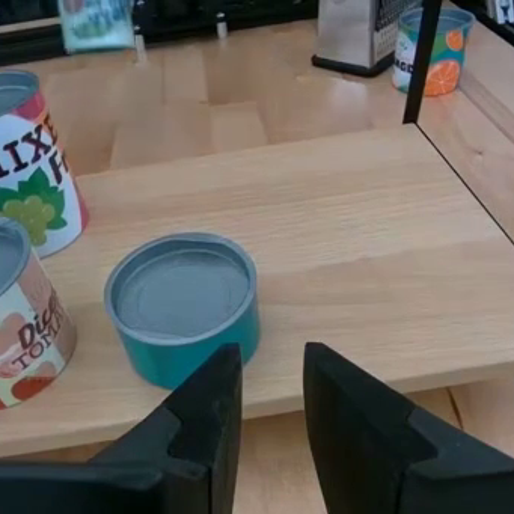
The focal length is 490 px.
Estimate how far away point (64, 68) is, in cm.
60.3
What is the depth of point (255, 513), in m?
0.212
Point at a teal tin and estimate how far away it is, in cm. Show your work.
Position in the image: (181, 285)
Edges: (117, 331), (255, 281)
Span in the image = sqrt((255 - 117)^2 + (331 - 281)^2) = 147 px
True span ≈ 5.9 cm
Depth = focal length * true span / span in the image = 490 * 5.9 / 147 = 19.7 cm
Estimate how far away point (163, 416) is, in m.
0.070
